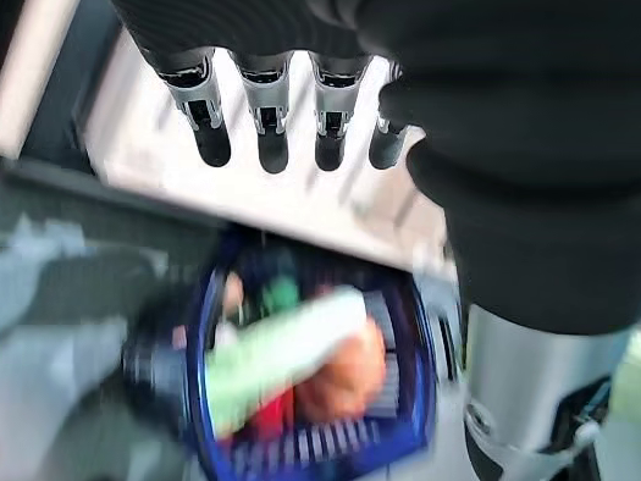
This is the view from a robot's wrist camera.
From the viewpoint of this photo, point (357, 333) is 615 mm away.
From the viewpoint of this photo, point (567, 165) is 53 mm away.
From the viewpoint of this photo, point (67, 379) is 581 mm away.
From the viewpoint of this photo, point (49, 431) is 561 mm away.
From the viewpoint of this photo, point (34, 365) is 560 mm away.
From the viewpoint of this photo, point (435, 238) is 568 mm away.
